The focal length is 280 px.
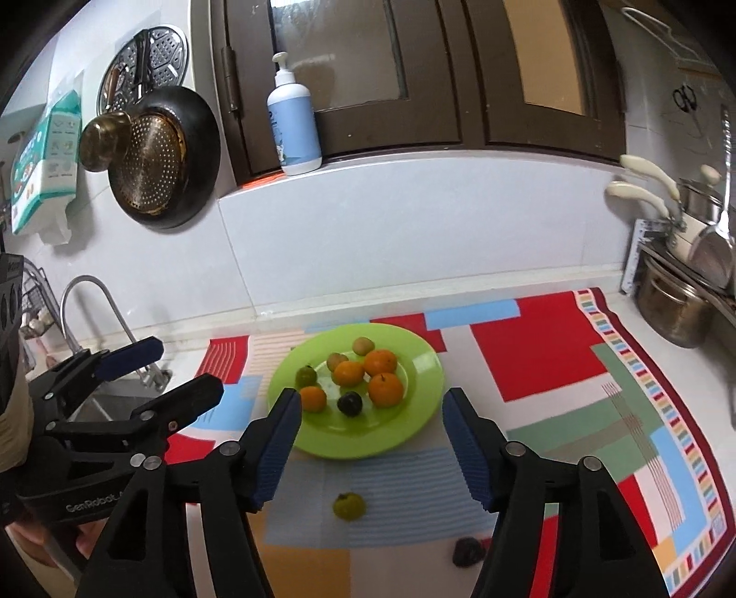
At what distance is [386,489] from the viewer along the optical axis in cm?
23.5

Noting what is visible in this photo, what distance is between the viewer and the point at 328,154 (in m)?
0.376

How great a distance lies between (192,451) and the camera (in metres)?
0.278

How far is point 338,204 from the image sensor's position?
0.358 m

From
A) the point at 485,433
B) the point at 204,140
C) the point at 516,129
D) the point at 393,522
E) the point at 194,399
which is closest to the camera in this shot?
the point at 485,433

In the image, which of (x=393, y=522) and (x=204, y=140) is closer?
(x=393, y=522)

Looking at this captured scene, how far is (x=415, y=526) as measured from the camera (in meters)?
0.200

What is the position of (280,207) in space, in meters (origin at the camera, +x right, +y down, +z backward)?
(-0.126, -0.150, -0.355)

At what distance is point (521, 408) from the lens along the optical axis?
0.929 ft

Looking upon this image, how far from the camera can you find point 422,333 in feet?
1.359

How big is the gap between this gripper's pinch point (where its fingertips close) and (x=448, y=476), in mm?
175

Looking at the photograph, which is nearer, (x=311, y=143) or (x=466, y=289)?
(x=311, y=143)

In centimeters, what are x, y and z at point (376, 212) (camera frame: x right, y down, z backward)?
(0.6, -14.1, -36.7)

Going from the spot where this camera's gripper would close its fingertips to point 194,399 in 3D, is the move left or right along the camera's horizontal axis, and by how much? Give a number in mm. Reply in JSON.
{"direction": "left", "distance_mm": 85}

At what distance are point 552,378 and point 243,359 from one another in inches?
17.87

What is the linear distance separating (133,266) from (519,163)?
66.9 centimetres

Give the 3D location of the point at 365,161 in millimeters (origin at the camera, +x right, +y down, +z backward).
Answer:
(-9, -210, -344)

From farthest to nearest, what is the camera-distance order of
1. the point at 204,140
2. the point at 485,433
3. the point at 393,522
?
the point at 204,140 > the point at 393,522 > the point at 485,433

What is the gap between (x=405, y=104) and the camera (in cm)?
33.4

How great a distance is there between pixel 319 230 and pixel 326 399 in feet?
0.742

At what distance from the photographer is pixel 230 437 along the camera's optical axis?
30.1cm

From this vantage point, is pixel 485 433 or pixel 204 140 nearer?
pixel 485 433

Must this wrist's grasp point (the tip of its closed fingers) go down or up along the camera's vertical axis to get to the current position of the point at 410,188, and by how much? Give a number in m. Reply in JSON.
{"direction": "up", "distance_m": 0.207}

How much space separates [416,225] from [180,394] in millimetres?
352

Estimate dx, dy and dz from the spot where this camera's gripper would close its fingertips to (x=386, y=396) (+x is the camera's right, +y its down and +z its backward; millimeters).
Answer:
(14, 50, -171)

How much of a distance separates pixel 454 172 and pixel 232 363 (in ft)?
1.440

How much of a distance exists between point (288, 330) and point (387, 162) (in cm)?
29.5
